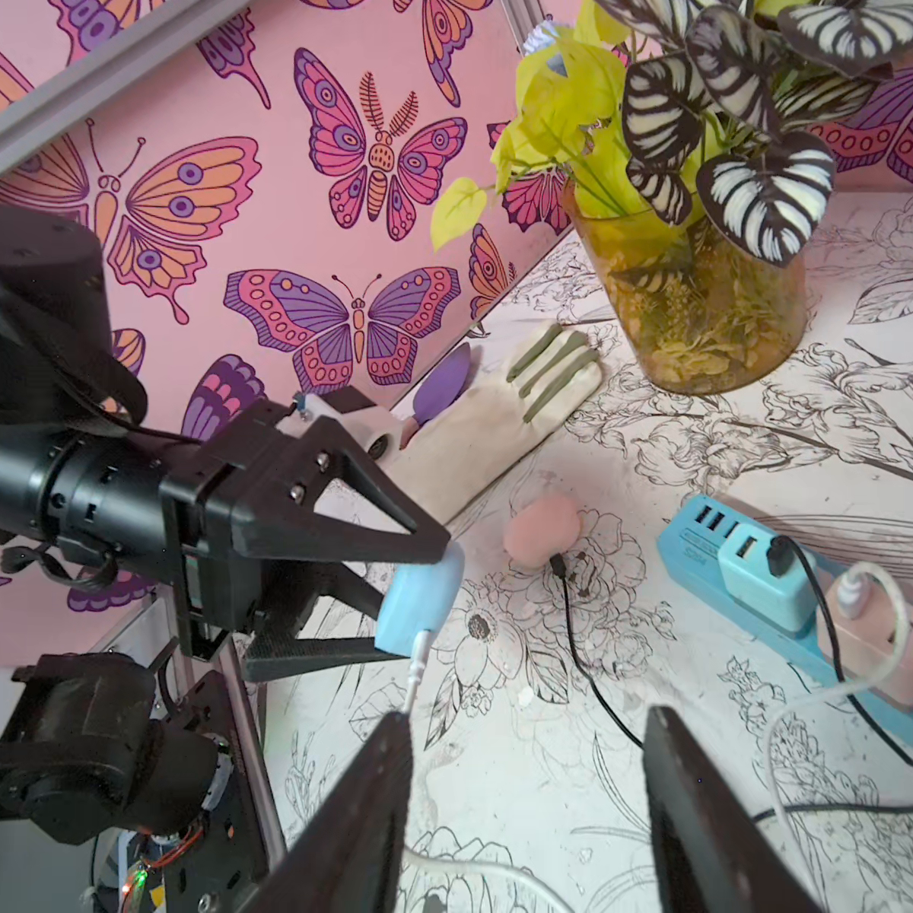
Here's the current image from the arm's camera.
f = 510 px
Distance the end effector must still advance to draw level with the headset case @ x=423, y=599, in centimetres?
Estimated 10.5 centimetres.

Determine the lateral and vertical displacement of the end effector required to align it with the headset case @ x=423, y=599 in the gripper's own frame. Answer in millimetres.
It's 45 millimetres to the left and 64 millimetres down in the gripper's frame.

